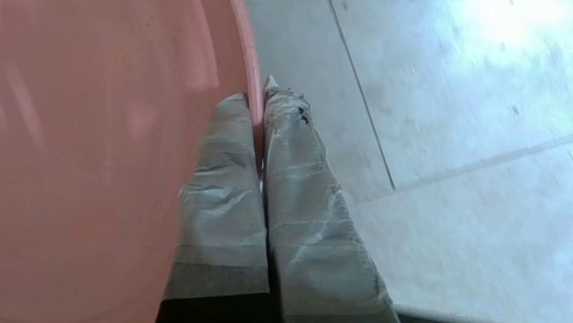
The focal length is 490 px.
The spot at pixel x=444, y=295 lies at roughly 29.5 inches from the camera.
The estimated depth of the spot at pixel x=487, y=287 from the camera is 29.1 inches.
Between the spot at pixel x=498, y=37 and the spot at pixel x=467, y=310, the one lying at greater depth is the spot at pixel x=467, y=310.
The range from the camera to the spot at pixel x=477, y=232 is 28.2 inches.
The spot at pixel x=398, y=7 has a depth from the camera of 25.1 inches.
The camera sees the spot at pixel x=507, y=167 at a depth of 27.1 inches.
